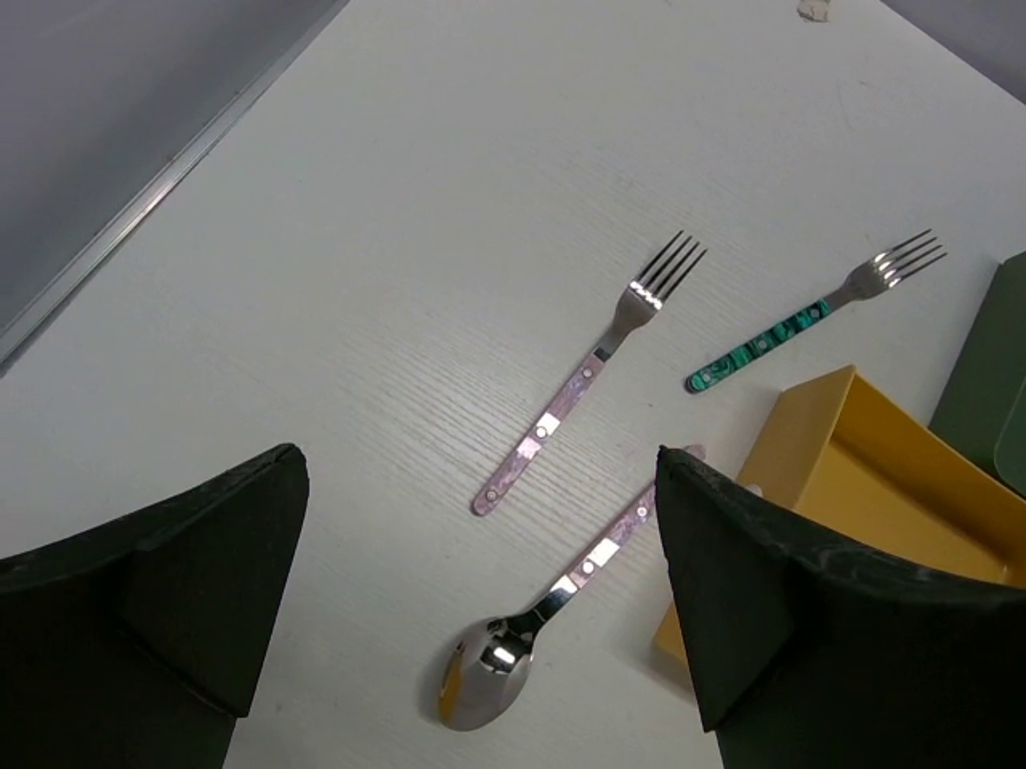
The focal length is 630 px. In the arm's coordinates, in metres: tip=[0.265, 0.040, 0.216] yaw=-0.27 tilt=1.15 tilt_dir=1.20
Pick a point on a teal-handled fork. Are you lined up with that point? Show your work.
Teal-handled fork: pixel (909, 257)
Spot straight below the gripper: (406, 514)
Offset right in the image ≈ 0.351 m
Offset up in the image ≈ 0.187 m
Image right, in the arm's axes = (cos(yaw), sin(yaw)) = (cos(-0.27), sin(-0.27)) = (0.964, -0.267)
Image up, in the arm's axes = (-sin(yaw), cos(yaw)) = (0.267, 0.964)
Move = offset right × image right + offset up × image up = 0.351 × (0.964, -0.267) + 0.187 × (0.267, 0.964) = (0.388, 0.087) m
Goal = tip + move = (0.265, 0.040) + (0.388, 0.087) = (0.653, 0.127) m
Length of the move = √(0.388² + 0.087²) = 0.398 m
Lined up (within 0.02 m)? 0.398 ≥ 0.02, so no
